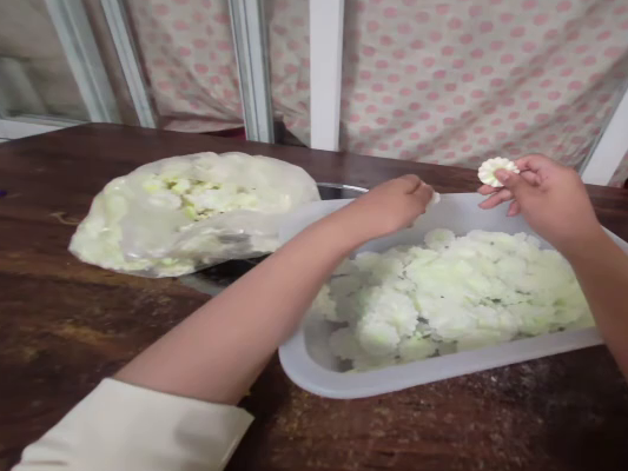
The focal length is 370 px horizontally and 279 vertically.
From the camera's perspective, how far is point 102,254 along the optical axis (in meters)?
0.458

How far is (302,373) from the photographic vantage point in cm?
25.9

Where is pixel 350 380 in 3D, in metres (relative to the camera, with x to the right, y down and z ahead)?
(0.025, 0.114, 0.249)

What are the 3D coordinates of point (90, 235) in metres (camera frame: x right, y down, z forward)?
(-0.219, -0.008, 0.476)

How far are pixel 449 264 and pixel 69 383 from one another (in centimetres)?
32.4

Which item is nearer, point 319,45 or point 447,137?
point 319,45

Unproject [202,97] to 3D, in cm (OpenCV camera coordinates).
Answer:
(-23.8, -40.2, 85.9)

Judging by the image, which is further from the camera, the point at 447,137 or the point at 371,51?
the point at 447,137

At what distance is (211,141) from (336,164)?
11.13 inches

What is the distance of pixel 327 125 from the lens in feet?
2.495

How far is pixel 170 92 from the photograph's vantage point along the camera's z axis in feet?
2.936

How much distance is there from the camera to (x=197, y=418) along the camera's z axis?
254 millimetres

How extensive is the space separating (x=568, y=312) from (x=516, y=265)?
0.281ft

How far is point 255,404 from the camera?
13.05 inches

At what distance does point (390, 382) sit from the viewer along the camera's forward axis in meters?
0.244

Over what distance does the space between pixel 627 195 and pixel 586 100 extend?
296 mm

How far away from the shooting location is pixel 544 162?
0.257 m

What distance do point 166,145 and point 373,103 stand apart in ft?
1.495

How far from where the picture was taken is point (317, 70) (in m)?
0.668

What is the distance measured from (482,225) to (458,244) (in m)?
0.059
